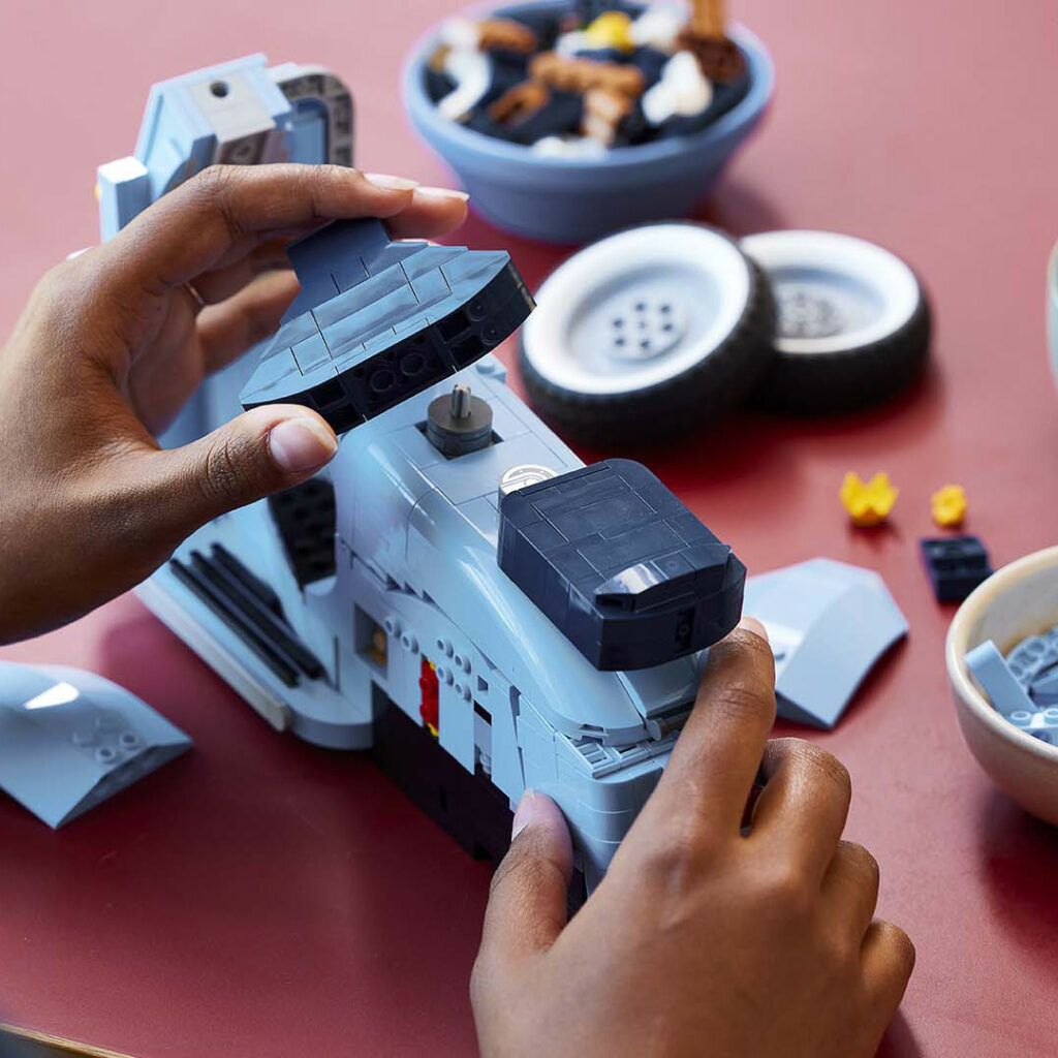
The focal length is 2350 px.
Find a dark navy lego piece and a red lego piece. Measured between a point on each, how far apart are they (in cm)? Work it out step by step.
Dark navy lego piece: at (383, 321), depth ≈ 53.4 cm
Red lego piece: at (430, 697), depth ≈ 55.9 cm
Offset across the image ≈ 8.8 cm
Depth offset = 55.9 − 53.4 = 2.5 cm
Distance = √(offset across the image² + depth offset²) = √(8.8² + 2.5²) = 9.1 cm
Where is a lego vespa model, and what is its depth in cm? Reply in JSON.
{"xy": [430, 520], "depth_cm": 54.0}
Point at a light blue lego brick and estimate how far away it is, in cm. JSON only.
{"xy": [823, 632], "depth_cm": 62.6}
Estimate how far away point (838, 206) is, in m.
0.844
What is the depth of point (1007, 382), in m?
0.741
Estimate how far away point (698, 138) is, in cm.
77.3
